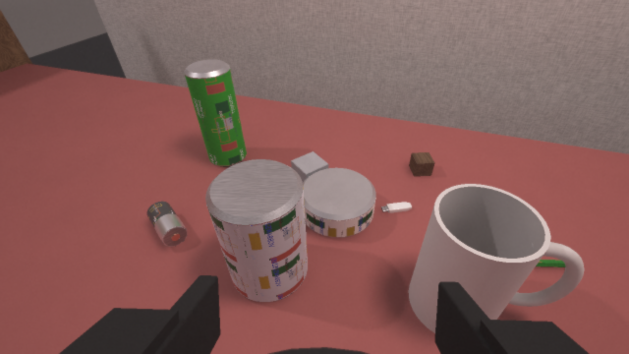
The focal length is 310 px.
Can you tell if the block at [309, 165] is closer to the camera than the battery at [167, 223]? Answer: no
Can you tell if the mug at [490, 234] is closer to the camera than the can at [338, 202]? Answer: yes
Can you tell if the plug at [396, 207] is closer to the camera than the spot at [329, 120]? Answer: yes
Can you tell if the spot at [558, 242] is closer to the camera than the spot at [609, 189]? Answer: yes
